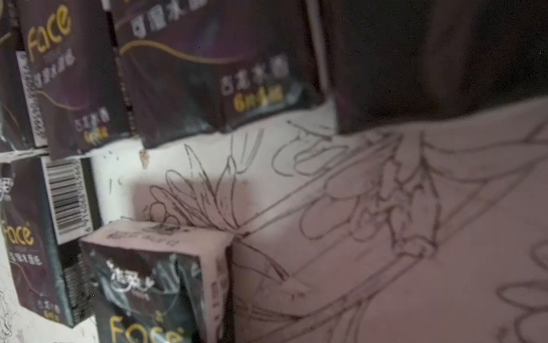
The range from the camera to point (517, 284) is 71 millimeters.
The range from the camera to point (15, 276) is 127 millimeters.
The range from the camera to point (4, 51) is 98 millimeters.
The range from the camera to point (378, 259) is 81 millimeters.
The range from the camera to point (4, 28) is 97 millimeters.
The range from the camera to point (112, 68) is 78 millimeters.
